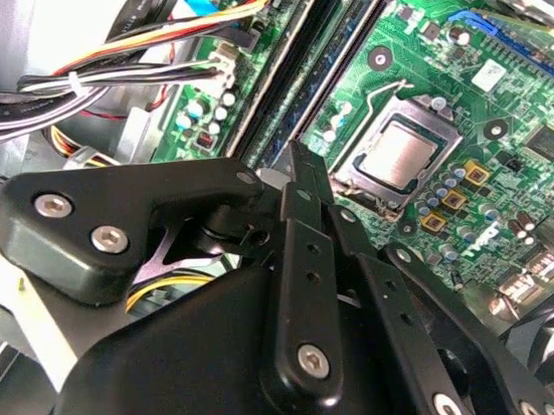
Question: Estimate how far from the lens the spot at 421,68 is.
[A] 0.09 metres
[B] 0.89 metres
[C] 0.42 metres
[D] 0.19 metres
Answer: [D]

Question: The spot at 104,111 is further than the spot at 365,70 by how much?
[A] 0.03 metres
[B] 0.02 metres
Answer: [A]

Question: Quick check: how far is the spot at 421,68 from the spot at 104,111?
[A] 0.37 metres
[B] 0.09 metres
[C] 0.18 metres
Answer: [C]

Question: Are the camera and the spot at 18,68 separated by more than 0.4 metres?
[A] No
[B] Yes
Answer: [A]

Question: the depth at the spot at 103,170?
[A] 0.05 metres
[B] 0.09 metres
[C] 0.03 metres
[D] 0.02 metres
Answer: [B]

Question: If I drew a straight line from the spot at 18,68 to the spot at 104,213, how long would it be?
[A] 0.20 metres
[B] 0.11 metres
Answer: [A]

